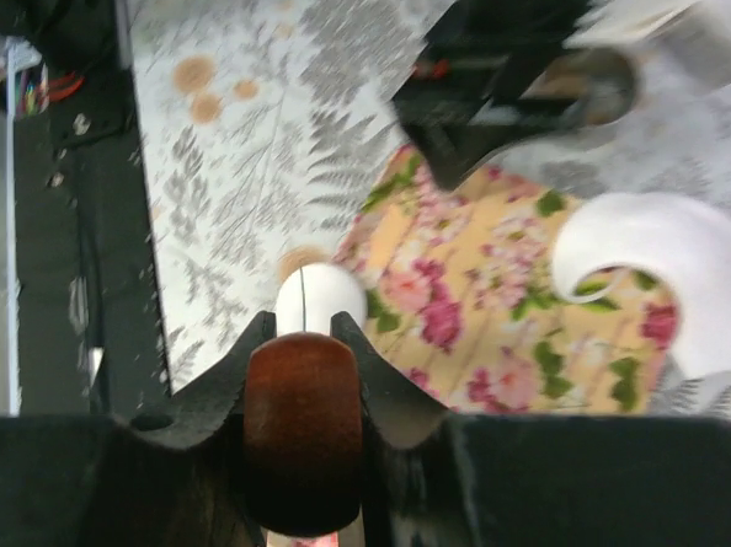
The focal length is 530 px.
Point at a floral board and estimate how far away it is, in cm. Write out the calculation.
Location: (510, 350)
Edges: (347, 236), (663, 363)
Size in the image = √((663 - 347)² + (363 - 236)²) = 341 px
Actual size ≈ 21.9 cm
Distance from the camera = focal length · actual size / size in the image = 530 · 21.9 / 341 = 34.0 cm
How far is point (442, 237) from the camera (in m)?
0.38
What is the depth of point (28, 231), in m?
0.45
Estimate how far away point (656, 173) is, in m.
0.37
